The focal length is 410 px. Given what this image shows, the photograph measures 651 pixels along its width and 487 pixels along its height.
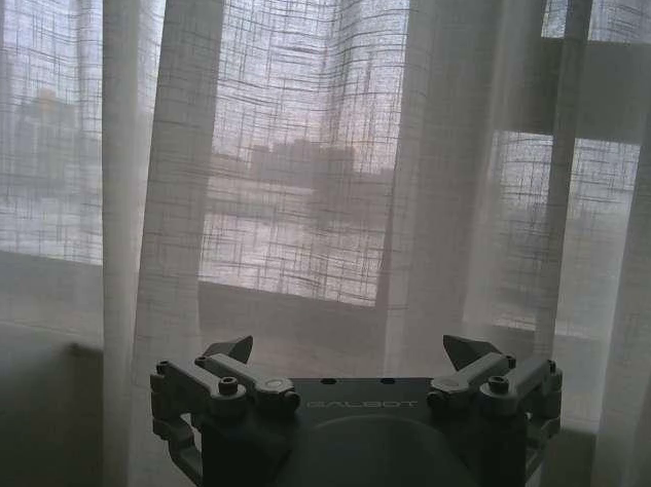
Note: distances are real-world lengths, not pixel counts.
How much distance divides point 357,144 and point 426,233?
13.6cm

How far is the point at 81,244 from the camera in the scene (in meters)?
0.559

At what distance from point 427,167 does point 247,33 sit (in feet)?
0.831

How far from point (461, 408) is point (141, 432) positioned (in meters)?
0.447

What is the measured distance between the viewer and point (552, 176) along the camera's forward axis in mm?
422

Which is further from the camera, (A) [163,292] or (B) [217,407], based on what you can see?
(A) [163,292]

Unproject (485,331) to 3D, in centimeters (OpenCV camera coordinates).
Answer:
(18.7, 10.3, 47.0)

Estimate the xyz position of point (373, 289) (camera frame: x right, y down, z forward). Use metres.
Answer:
(0.052, 0.050, 0.442)

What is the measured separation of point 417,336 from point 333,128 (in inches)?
10.16

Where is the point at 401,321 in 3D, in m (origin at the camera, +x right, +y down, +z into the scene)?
(0.085, 0.087, 0.453)

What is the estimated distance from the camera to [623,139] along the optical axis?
0.462 metres

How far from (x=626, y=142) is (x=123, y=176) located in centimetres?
58.6

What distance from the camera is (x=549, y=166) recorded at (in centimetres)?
42.3

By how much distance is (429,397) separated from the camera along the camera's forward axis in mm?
125

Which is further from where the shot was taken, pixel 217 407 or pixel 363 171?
pixel 363 171

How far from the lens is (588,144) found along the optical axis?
1.526ft

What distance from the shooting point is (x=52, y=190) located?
545 mm

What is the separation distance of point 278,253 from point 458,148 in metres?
0.247

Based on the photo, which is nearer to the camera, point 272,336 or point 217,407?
point 217,407

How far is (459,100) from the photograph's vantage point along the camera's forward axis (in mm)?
485

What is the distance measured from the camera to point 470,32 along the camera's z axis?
1.570ft
